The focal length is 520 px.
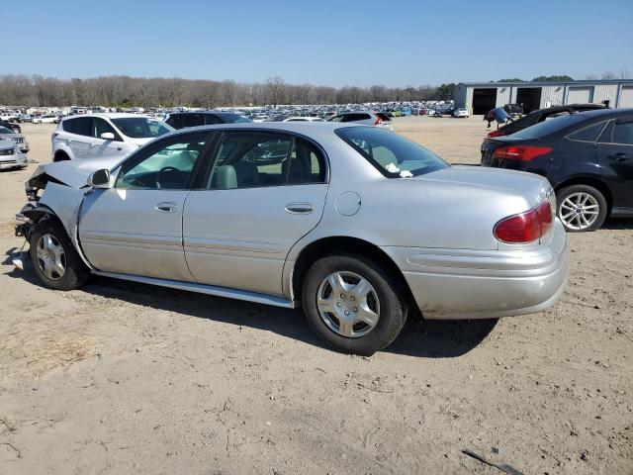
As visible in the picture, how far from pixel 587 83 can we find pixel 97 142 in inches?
2961

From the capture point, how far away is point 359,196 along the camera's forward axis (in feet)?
11.1

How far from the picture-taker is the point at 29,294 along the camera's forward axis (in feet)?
16.5

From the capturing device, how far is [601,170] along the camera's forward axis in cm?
655

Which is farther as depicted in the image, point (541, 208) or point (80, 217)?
point (80, 217)

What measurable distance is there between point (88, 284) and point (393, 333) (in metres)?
3.32

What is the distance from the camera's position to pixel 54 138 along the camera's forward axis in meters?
12.0

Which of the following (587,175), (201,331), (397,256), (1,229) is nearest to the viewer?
(397,256)

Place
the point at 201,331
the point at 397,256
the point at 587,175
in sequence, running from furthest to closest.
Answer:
the point at 587,175 > the point at 201,331 > the point at 397,256

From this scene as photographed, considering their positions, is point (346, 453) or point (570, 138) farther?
point (570, 138)

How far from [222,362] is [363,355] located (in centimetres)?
98

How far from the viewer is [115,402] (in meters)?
3.14

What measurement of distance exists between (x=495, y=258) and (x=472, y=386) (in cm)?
82

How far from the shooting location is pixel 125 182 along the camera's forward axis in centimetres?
450

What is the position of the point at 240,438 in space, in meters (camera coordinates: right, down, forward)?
(-0.40, 1.08, 2.77)

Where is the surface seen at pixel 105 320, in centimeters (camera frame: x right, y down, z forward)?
(-178, 70, 436)

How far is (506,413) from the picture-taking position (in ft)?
9.59

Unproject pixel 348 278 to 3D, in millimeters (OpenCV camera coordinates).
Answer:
(218, 279, 3518)

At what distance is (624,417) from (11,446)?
3321mm

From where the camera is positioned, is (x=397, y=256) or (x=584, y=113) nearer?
(x=397, y=256)

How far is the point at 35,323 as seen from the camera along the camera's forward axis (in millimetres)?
4332

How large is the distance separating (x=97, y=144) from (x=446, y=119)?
66.3 metres

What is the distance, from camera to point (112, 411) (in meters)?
3.05
